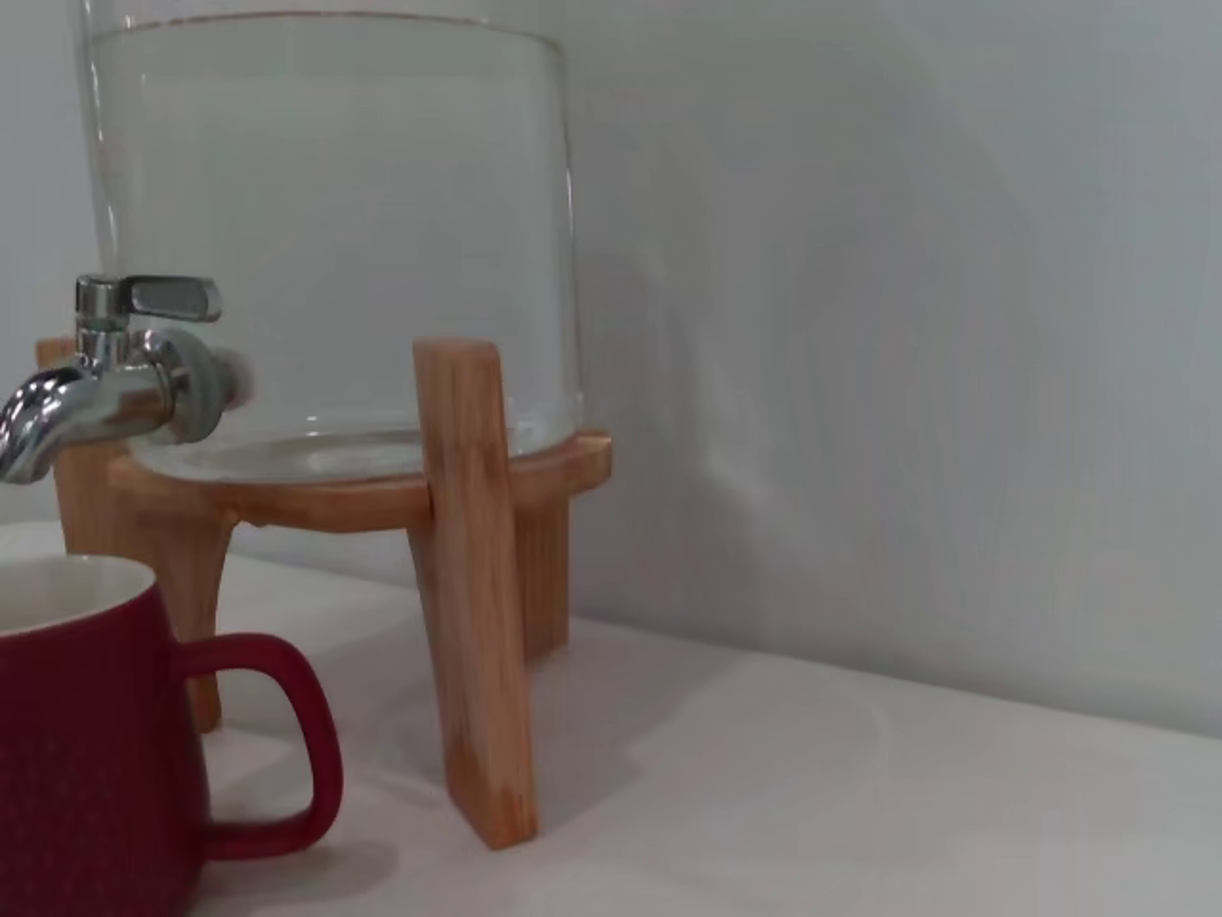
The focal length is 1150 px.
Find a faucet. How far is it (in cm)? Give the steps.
Location: (105, 371)
Edge pixels: (85, 275), (125, 438)
Apparent span = sqrt((125 - 85)^2 + (438 - 275)^2) = 168 px
Physical span: about 4.5 cm
Depth = focal length * physical span / apparent span = 1150 * 4.5 / 168 = 30.8 cm
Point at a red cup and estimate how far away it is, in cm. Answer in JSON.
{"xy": [86, 738], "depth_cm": 27.0}
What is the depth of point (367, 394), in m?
0.341
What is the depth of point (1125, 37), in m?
0.374
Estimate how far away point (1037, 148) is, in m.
0.396
